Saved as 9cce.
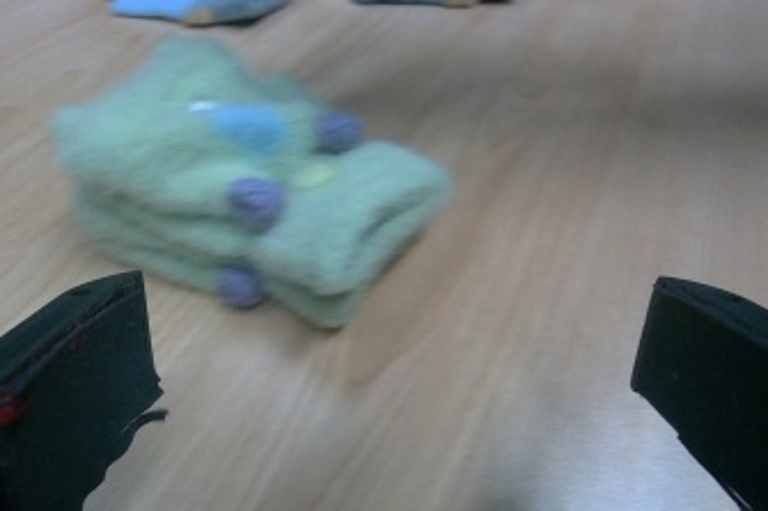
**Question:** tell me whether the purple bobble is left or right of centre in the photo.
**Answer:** Left.

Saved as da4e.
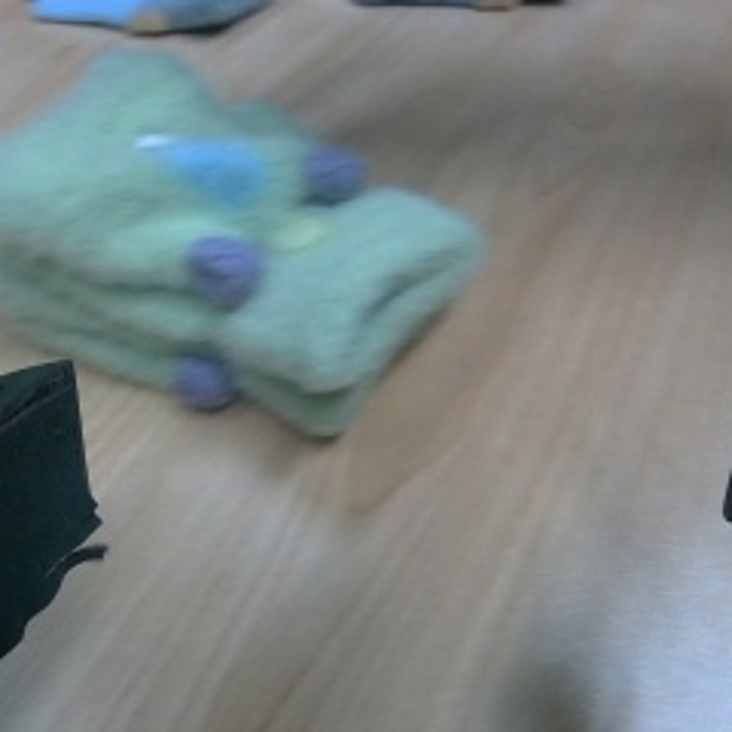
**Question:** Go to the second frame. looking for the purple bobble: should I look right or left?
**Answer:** Left.

